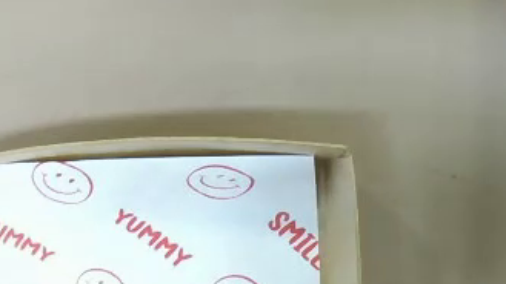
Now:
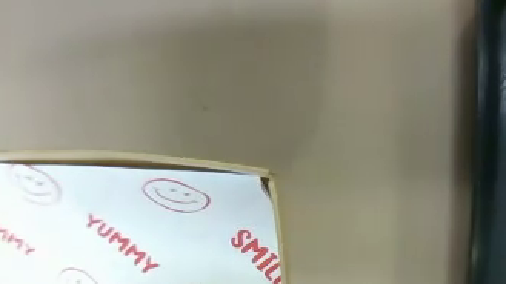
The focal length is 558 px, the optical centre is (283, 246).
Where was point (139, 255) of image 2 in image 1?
moved
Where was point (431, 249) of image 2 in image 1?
out of view
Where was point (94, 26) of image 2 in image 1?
out of view
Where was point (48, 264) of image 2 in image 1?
moved
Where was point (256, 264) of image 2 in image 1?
moved
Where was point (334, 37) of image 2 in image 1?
out of view
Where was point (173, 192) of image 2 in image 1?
moved
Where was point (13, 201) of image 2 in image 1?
moved
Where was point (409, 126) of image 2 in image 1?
out of view
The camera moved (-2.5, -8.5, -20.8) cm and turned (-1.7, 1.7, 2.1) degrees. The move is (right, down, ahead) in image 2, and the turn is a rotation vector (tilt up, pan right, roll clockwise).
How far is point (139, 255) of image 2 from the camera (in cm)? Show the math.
Same point in image 1: it moved, so can't triangulate
Depth ≈ 15.0 cm
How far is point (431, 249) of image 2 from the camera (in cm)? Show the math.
Same point in image 1: out of view, so can't triangulate
Depth ≈ 32.9 cm
